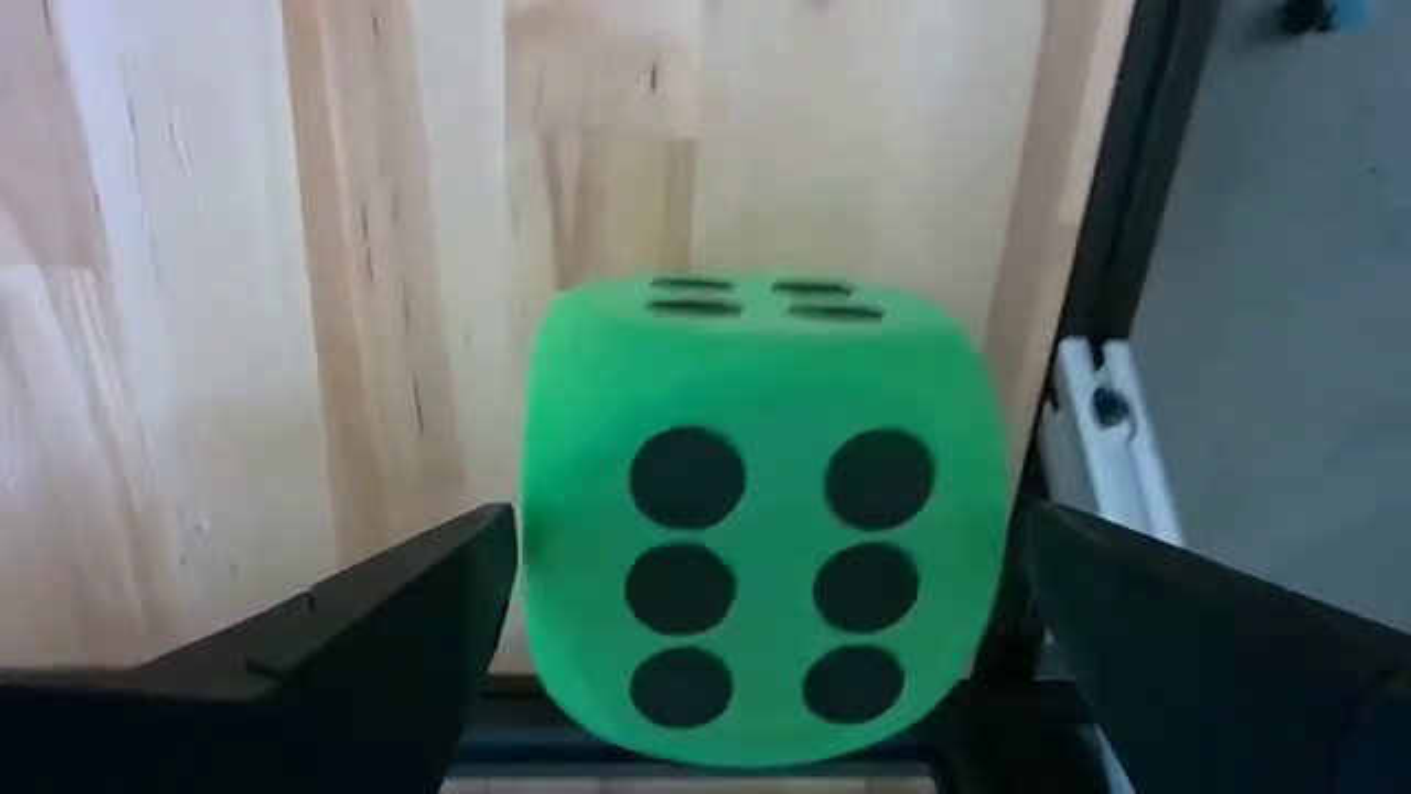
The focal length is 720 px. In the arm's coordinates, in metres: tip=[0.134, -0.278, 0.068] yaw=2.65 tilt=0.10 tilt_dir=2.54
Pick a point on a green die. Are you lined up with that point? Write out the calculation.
Green die: pixel (761, 561)
Where the gripper would land: (777, 528)
Gap right in the image ≈ -0.002 m
Gap up in the image ≈ -0.005 m
Image right, in the arm's axes = (cos(yaw), sin(yaw)) = (cos(2.65), sin(2.65)) = (-0.882, 0.472)
Image up, in the arm's axes = (-sin(yaw), cos(yaw)) = (-0.472, -0.882)
Move = gap right × image right + gap up × image up = -0.002 × (-0.882, 0.472) + (-0.005) × (-0.472, -0.882) = (0.004, 0.003) m
New position = tip + move = (0.134, -0.278) + (0.004, 0.003) = (0.138, -0.275) m
Length of the move = √(0.004² + 0.003²) = 0.005 m
Lined up (within 0.02 m)? 0.005 < 0.02, so yes
